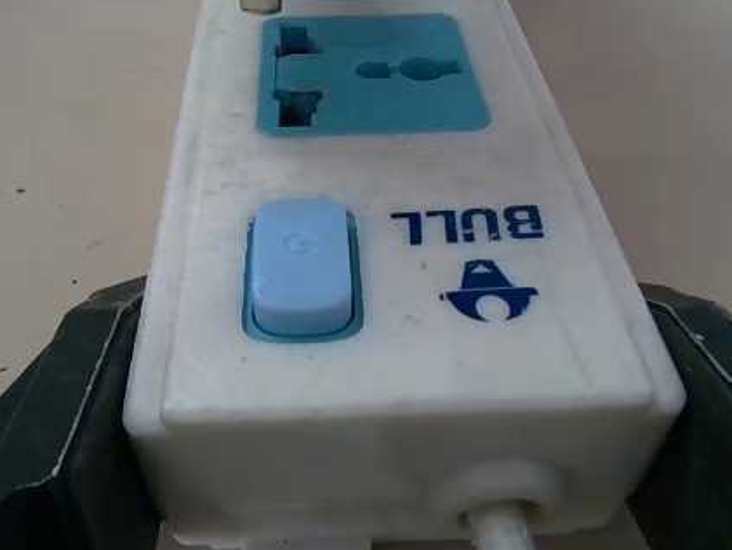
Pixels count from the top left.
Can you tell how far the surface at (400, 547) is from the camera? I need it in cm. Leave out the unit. 9.5
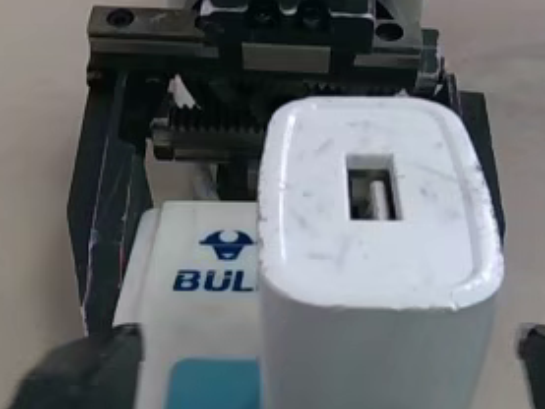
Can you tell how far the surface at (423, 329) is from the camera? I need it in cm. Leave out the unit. 7.5
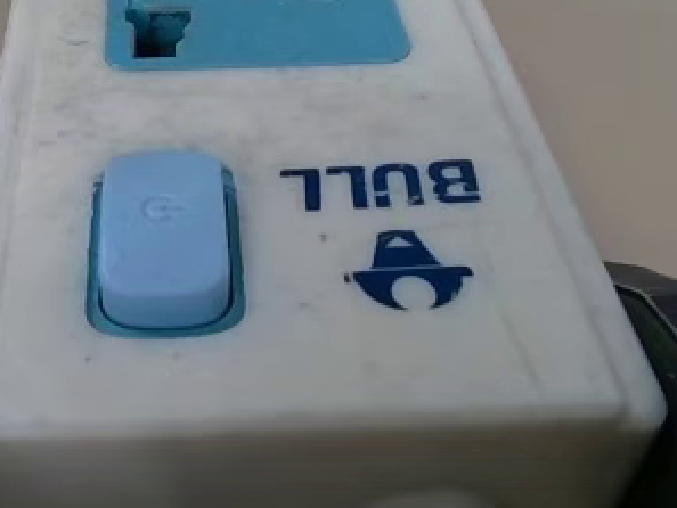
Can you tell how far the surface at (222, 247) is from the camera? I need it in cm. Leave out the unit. 7.0
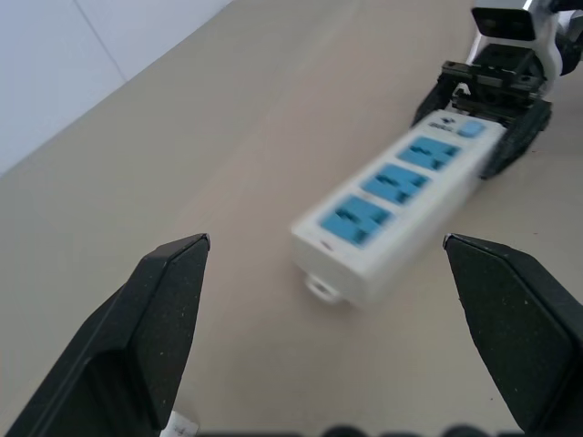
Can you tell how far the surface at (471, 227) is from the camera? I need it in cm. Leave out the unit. 27.1
